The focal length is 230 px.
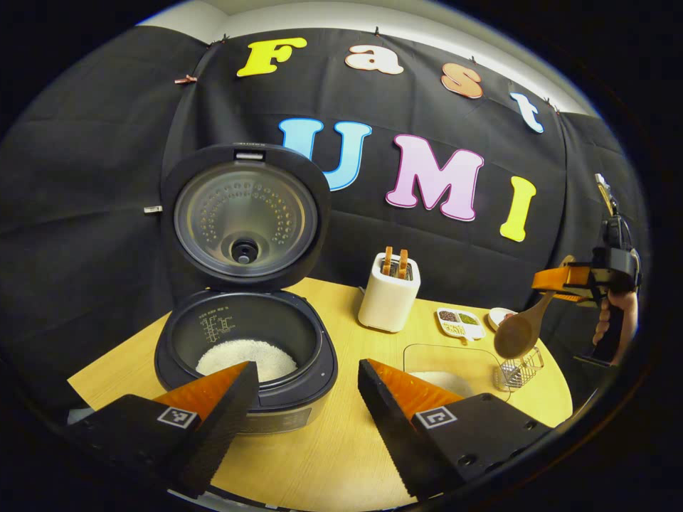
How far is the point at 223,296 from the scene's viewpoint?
322 millimetres

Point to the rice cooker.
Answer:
(246,359)

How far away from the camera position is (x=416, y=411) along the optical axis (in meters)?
0.075

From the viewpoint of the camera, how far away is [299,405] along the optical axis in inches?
6.91

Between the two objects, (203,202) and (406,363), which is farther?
(406,363)

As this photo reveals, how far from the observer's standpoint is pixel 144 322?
677mm

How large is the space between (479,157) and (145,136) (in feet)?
4.224

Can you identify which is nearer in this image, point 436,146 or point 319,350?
point 319,350

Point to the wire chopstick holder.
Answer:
[519, 370]

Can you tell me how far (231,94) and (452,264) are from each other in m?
1.206

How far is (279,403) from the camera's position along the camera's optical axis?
17.1 cm

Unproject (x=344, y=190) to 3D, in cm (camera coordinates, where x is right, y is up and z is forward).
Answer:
(1.5, 25.6, 75.2)

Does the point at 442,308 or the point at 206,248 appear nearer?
the point at 206,248

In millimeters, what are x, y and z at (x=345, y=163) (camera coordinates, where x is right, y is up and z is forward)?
(22, 359, 727)

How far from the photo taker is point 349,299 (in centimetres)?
69.4

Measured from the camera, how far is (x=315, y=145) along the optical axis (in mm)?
716

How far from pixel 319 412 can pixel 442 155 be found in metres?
0.864

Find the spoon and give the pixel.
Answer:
(520, 331)

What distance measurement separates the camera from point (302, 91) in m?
0.652

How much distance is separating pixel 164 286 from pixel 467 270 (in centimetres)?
128.8
